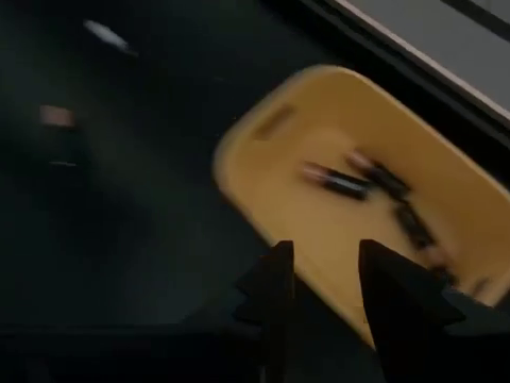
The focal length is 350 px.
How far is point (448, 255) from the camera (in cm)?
21.8
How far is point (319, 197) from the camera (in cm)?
24.3
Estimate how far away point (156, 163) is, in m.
0.264
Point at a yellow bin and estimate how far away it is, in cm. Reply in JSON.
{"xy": [327, 115], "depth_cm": 23.7}
